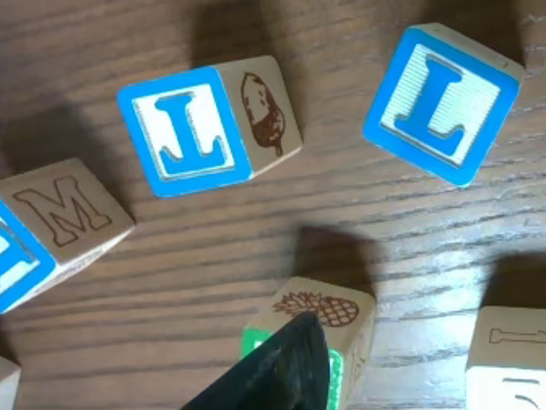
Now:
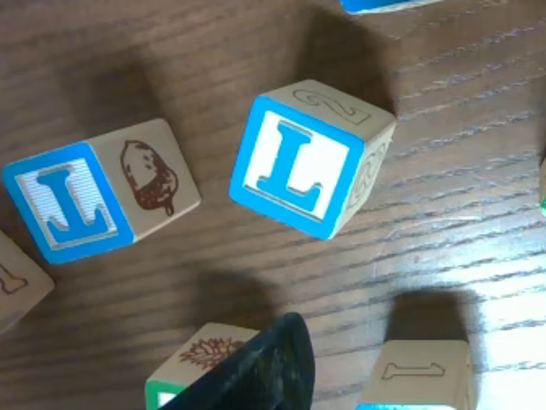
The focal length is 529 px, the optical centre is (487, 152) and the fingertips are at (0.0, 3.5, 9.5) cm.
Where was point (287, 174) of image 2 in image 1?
[429, 114]
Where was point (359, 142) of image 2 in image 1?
[513, 83]
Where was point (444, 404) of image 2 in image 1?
out of view
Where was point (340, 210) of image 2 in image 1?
[482, 156]
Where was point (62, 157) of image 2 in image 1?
[185, 81]
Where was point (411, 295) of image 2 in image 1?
[515, 259]
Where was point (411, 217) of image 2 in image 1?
[527, 176]
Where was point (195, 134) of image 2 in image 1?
[305, 75]
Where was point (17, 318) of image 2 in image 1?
[95, 257]
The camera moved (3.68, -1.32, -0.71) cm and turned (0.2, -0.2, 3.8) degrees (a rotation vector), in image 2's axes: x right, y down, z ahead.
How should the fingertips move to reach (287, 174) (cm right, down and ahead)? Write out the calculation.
Same point in image 1: (429, 114)
Lens distortion: small
With the camera's turn undone = (429, 114) rotated by (-0.2, 0.2, -3.8) degrees = (429, 120)
Shift in x = 429 - 287 = 142 px
Pixels from centre = 429 - 487 = -58 px
Depth = (focal length · move right - pixels from centre · move ahead) / shift = (529 · 3.68 - (-58) · (-0.71)) / 142 = (1946.72 - 41.18) / 142 = 1905.54 / 142 = 13.4 cm
Right of the camera = (x - centre x) · depth / focal length = (287 - 487) · 13.4 / 529 = -5.1 cm
Down from the camera = (y - centre y) · depth / focal length = (174 - 152) · 13.4 / 529 = 0.6 cm
Offset = (right, down, depth) - fingertips = (-5.1, 0.6, 13.4) - (0.0, 3.5, 9.5) = (-5.1, -2.9, 3.9) cm
Would closing now pinch that exact spot? no
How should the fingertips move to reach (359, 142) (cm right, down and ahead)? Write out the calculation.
Same point in image 1: (513, 83)
Lens distortion: small
With the camera's turn undone = (513, 83) rotated by (-0.2, 0.2, -3.8) degrees = (510, 83)
Shift in x = 510 - 359 = 151 px
Pixels from centre = 510 - 487 = 23 px
Depth = (focal length · move right - pixels from centre · move ahead) / shift = (529 · 3.68 - 23 · (-0.71)) / 151 = (1946.72 - (-16.33)) / 151 = 1963.05 / 151 = 13.0 cm
Right of the camera = (x - centre x) · depth / focal length = (359 - 487) · 13.0 / 529 = -3.1 cm
Down from the camera = (y - centre y) · depth / focal length = (142 - 152) · 13.0 / 529 = -0.2 cm
Offset = (right, down, depth) - fingertips = (-3.1, -0.2, 13.0) - (0.0, 3.5, 9.5) = (-3.1, -3.7, 3.5) cm
Would closing now pinch that exact spot? no
